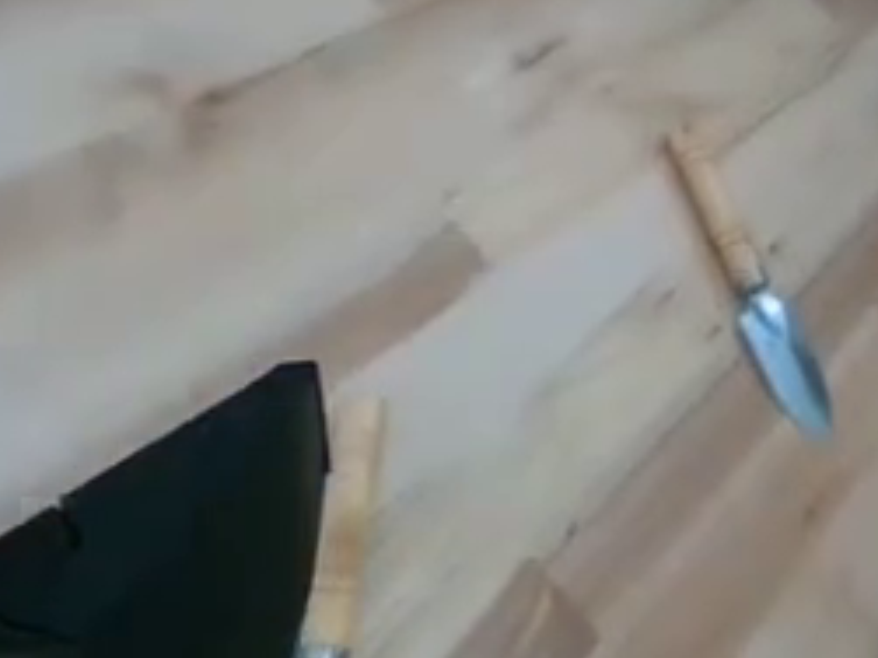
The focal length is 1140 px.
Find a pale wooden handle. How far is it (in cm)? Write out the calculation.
Location: (358, 425)
Opposite edges: (328, 650), (363, 400)
Size in the image = √((363 − 328)² + (650 − 400)²) = 252 px
Real size ≈ 8.7 cm
Depth = focal length × real size / size in the image = 1140 × 8.7 / 252 = 39.4 cm
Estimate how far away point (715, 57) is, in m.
0.665
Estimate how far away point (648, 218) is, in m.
0.554
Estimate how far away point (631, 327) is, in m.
0.509
